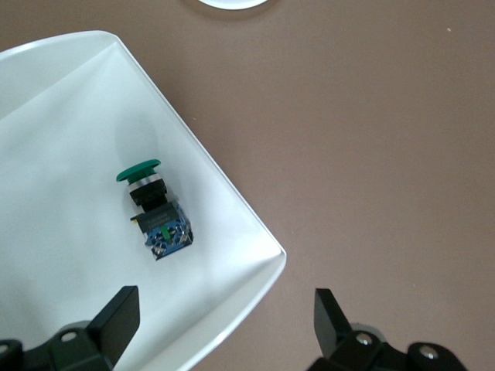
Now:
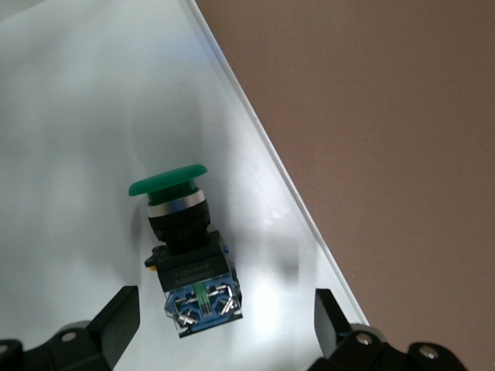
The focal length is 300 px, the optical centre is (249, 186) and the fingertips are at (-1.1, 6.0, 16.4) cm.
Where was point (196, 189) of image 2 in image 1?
[154, 173]
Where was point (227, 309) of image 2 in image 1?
[182, 241]
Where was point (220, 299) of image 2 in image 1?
[177, 235]
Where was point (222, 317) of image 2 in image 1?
[179, 245]
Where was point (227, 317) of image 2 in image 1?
[182, 244]
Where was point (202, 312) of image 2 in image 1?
[167, 244]
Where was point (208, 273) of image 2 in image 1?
[167, 219]
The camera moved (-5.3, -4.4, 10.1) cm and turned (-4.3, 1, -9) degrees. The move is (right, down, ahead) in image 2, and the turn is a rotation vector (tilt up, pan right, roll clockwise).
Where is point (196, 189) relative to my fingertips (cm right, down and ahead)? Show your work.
Same point in image 1: (154, 173)
Lens distortion: small
Corrected for the turn = (154, 173) rotated by (4.3, -1, 9) degrees = (152, 135)
Shift in y = 135 − 189 = -54 px
Pixels from centre = 135 − 186 = -51 px
Depth = (focal length × move down − pixels from centre × move ahead) ÷ shift = (300 × (-4.4) − (-51) × 10.1) ÷ (-54) = (-1320 − (-515.1)) ÷ (-54) = -804.9 ÷ (-54) = 14.9 cm
Right of the camera = (x − centre x) × depth ÷ focal length = (196 − 249) × 14.9 ÷ 300 = -2.6 cm
Down from the camera = (y − centre y) × depth ÷ focal length = (189 − 186) × 14.9 ÷ 300 = 0.1 cm
From the fingertips = (right, down, depth) − fingertips = (-2.6, 0.1, 14.9) − (-1.1, 6.0, 16.4) = (-1.5, -5.9, -1.5) cm
If I closed now, would that point be between the fingertips? no
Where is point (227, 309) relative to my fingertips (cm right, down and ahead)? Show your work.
Same point in image 1: (182, 241)
Lens distortion: small
Corrected for the turn = (182, 241) rotated by (4.3, -1, 9) degrees = (171, 207)
Shift in y = 207 − 309 = -102 px
Pixels from centre = 207 − 186 = 21 px
Depth = (focal length × move down − pixels from centre × move ahead) ÷ shift = (300 × (-4.4) − 21 × 10.1) ÷ (-102) = (-1320 − 212.1) ÷ (-102) = -1532.1 ÷ (-102) = 15.0 cm
Right of the camera = (x − centre x) × depth ÷ focal length = (227 − 249) × 15.0 ÷ 300 = -1.1 cm
Down from the camera = (y − centre y) × depth ÷ focal length = (309 − 186) × 15.0 ÷ 300 = 6.2 cm
From the fingertips = (right, down, depth) − fingertips = (-1.1, 6.2, 15.0) − (-1.1, 6.0, 16.4) = (0.0, 0.2, -1.4) cm
If I closed now, would that point be between the fingertips? yes
